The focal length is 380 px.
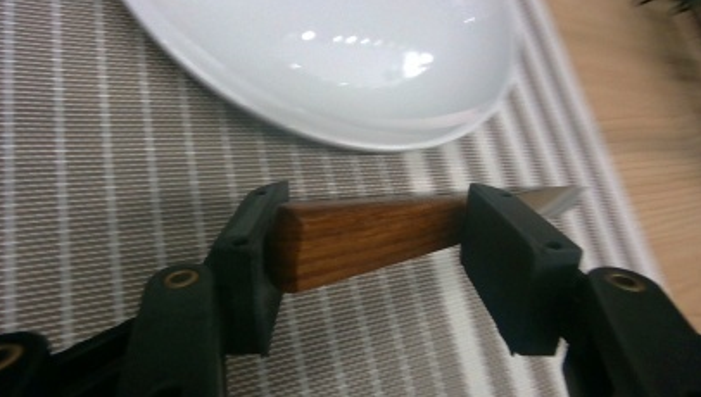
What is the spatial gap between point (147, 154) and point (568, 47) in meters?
0.271

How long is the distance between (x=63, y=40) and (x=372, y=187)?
0.406 feet

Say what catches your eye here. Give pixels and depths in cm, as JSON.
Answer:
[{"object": "brown wooden handle", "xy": [366, 240], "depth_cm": 8.9}]

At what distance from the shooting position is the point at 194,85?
141mm

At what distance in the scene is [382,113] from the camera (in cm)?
15.9

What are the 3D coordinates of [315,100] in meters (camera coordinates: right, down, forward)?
(-0.014, -0.039, 0.149)

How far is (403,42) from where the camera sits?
19.1 centimetres

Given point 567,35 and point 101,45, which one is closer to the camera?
point 101,45

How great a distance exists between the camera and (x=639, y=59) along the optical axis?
29.5 centimetres

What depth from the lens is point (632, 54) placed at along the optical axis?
292 mm

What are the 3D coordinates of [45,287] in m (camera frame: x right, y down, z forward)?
(-0.087, 0.025, 0.104)

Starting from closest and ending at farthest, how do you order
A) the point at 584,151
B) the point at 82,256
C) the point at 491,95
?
the point at 82,256 < the point at 491,95 < the point at 584,151

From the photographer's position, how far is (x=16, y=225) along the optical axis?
4.16 inches

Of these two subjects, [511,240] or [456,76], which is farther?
[456,76]

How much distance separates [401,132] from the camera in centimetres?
15.3

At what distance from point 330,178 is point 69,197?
88 millimetres

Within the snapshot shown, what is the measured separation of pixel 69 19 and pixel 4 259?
0.280ft

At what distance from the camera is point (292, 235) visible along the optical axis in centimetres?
8.0
